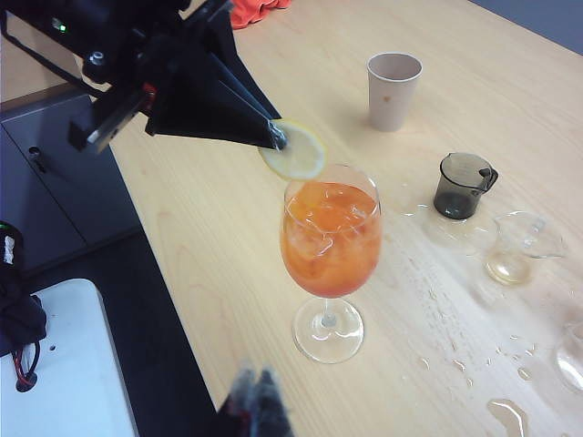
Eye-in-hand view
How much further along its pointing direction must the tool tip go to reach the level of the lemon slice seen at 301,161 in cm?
18.7
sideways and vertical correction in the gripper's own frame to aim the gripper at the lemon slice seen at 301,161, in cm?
right 0.8 and down 2.8
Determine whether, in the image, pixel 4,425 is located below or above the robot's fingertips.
below
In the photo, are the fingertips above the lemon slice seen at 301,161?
no
